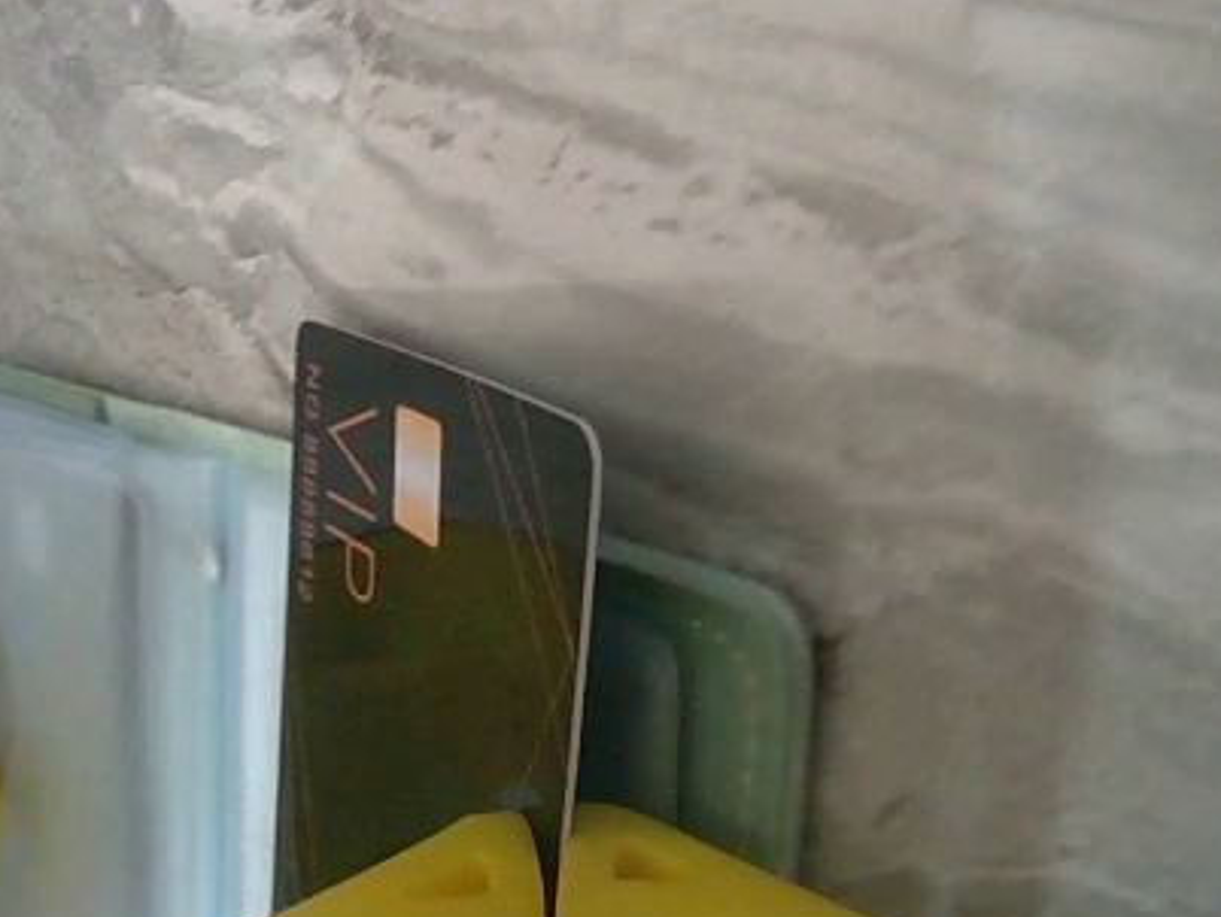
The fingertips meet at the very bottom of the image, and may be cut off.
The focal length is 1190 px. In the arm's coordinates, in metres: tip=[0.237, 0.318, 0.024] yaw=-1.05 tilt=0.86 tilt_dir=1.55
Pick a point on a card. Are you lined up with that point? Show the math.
Card: pixel (448, 493)
Going straight down, the gripper lands at: (635, 838)
Gap right in the image ≈ -0.010 m
Gap up in the image ≈ 0.030 m
Image right, in the arm's axes = (cos(yaw), sin(yaw)) = (cos(-1.05), sin(-1.05)) = (0.498, -0.867)
Image up, in the arm's axes = (-sin(yaw), cos(yaw)) = (0.867, 0.498)
Move = gap right · image right + gap up · image up = -0.010 · (0.498, -0.867) + 0.030 · (0.867, 0.498) = (0.021, 0.024) m
Target = tip + move = (0.237, 0.318) + (0.021, 0.024) = (0.258, 0.342) m
Length of the move = √(0.021² + 0.024²) = 0.032 m
Lined up (within 0.02 m)? 0.032 ≥ 0.02, so no
